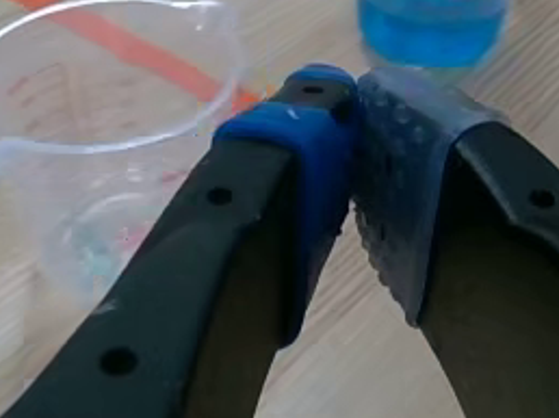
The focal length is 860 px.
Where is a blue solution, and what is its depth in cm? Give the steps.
Pixel: (432, 9)
Edges: (358, 11), (505, 11)
Span in the image = 505 - 358 = 147 px
Actual span ≈ 7.4 cm
Distance from the camera = focal length * actual span / span in the image = 860 * 7.4 / 147 = 43.3 cm
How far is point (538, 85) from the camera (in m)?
0.434
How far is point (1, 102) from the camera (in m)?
0.302
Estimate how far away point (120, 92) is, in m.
0.333
